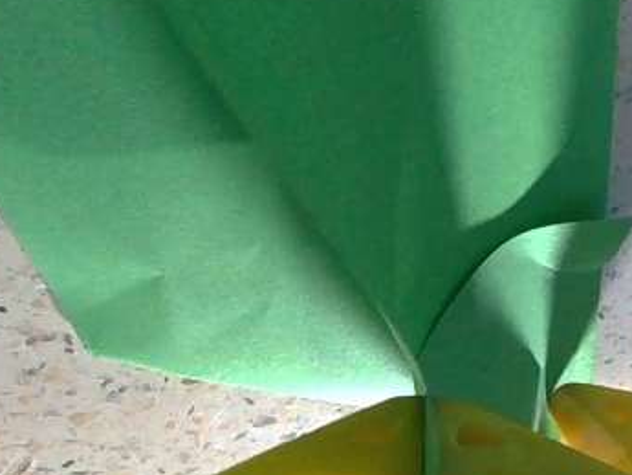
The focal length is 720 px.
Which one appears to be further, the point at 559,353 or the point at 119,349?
the point at 559,353

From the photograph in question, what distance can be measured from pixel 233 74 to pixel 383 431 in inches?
1.99

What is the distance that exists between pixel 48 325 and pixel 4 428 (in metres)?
0.023

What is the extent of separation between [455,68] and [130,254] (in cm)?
5.6

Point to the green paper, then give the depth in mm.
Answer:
(286, 13), 95 mm

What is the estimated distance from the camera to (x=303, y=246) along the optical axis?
11.9cm

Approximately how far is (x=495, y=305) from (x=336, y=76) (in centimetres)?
6.2

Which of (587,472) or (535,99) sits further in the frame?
(535,99)

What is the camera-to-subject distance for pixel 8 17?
87 millimetres

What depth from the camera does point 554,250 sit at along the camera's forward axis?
0.446ft

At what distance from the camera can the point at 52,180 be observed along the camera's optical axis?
0.101m

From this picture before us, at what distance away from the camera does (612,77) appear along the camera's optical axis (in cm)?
11.6

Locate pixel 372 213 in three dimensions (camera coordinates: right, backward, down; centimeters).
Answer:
(1.0, -11.9, -0.4)

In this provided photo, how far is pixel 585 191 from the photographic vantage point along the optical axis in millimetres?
130

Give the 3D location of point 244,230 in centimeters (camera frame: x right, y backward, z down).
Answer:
(-1.1, -11.4, -0.1)

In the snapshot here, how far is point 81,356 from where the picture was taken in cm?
12.4

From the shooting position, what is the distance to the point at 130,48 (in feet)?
0.303
